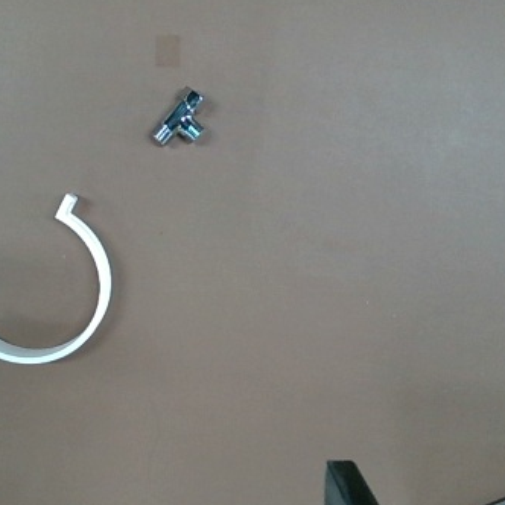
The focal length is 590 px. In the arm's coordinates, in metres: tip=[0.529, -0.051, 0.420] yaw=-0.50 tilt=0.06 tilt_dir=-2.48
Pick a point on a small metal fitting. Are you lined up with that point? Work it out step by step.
Small metal fitting: at (178, 125)
Where the gripper would land: (192, 254)
Error right in the picture ≈ -0.010 m
Error up in the picture ≈ 0.125 m
Picture right, in the arm's axes = (cos(yaw), sin(yaw)) = (cos(-0.50), sin(-0.50)) = (0.878, -0.479)
Picture up, in the arm's axes = (-sin(yaw), cos(yaw)) = (0.479, 0.878)
Move = error right × picture right + error up × picture up = -0.010 × (0.878, -0.479) + 0.125 × (0.479, 0.878) = (0.051, 0.115) m
Target = tip + move = (0.529, -0.051) + (0.051, 0.115) = (0.580, 0.064) m
Distance to move = √(0.051² + 0.115²) = 0.126 m
Lined up (within 0.02 m)? 0.126 ≥ 0.02, so no
